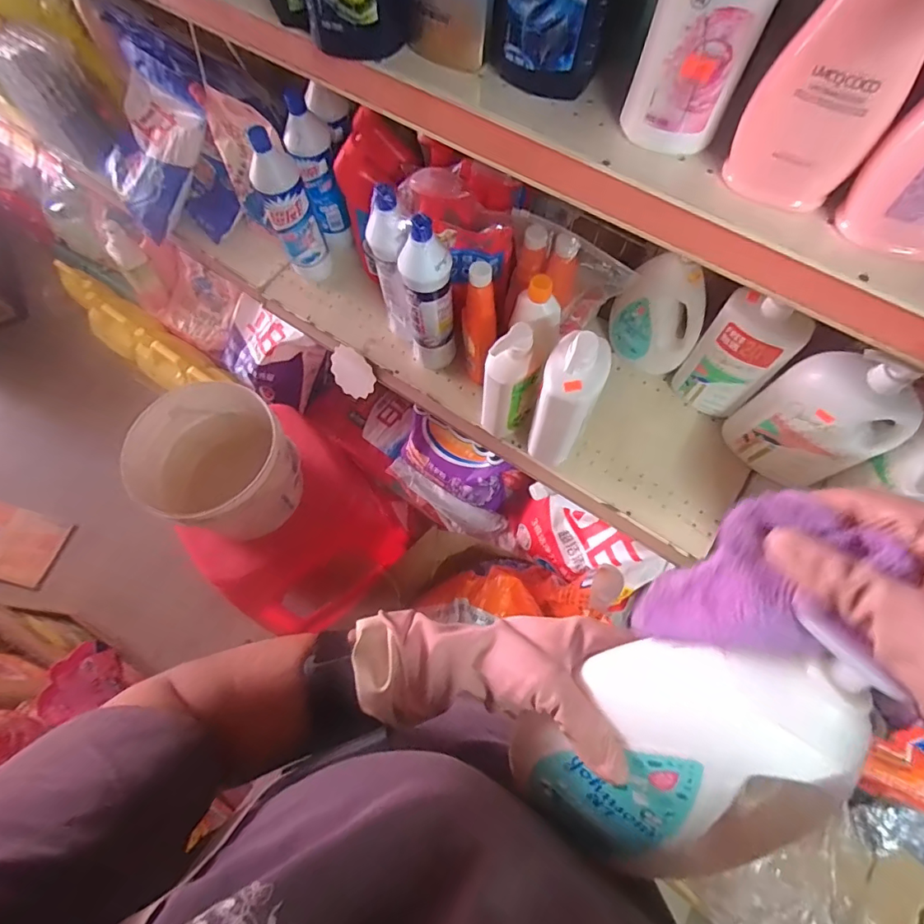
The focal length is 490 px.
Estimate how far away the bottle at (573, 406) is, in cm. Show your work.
Edge pixels: (594, 332), (535, 460)
True size ≈ 19.0 cm
Size in pixels = sqrt((594 - 535)^2 + (460 - 332)^2) = 141 px
Depth = focal length * true size / size in pixels = 490 * 19.0 / 141 = 66.0 cm
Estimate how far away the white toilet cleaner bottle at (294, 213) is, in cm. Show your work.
Edge pixels: (252, 125), (319, 281)
True size ≈ 26.9 cm
Size in pixels = sqrt((319 - 252)^2 + (281 - 125)^2) = 170 px
Depth = focal length * true size / size in pixels = 490 * 26.9 / 170 = 77.5 cm
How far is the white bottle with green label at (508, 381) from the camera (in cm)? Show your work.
Edge pixels: (516, 324), (507, 438)
True size ≈ 16.4 cm
Size in pixels = sqrt((516 - 507)^2 + (438 - 324)^2) = 114 px
Depth = focal length * true size / size in pixels = 490 * 16.4 / 114 = 70.5 cm
